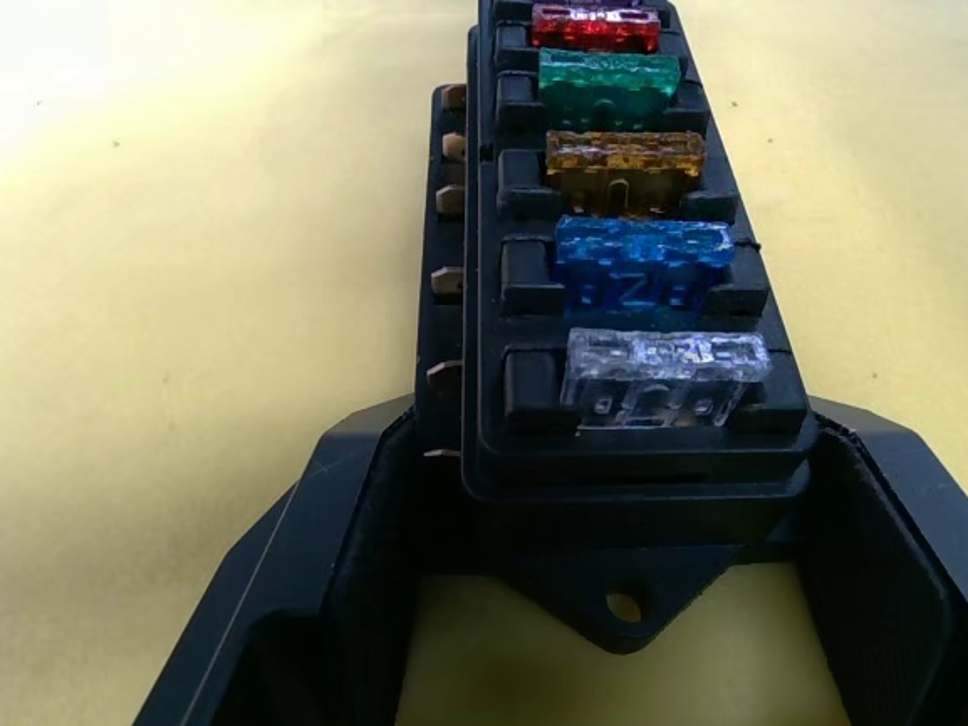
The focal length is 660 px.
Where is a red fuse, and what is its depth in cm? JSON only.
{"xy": [561, 25], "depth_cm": 11.2}
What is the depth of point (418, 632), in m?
0.08
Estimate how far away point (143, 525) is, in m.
0.09
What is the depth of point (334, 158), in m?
0.15
